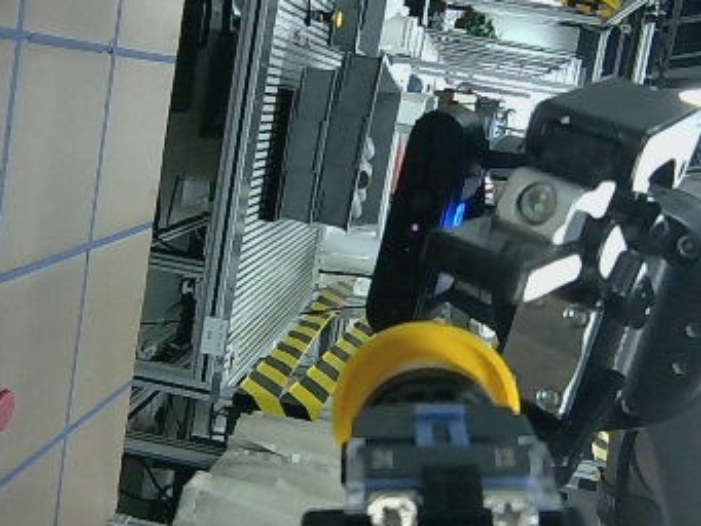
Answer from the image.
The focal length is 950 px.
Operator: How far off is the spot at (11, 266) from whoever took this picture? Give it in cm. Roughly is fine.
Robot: 97 cm.
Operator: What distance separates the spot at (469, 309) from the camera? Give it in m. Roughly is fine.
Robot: 0.25 m.
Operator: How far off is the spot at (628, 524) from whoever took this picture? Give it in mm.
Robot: 489 mm.
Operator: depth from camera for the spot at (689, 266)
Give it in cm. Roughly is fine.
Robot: 27 cm.
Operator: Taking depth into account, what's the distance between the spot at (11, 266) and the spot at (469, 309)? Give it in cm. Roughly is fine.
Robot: 81 cm.
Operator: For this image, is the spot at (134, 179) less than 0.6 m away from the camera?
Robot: No.
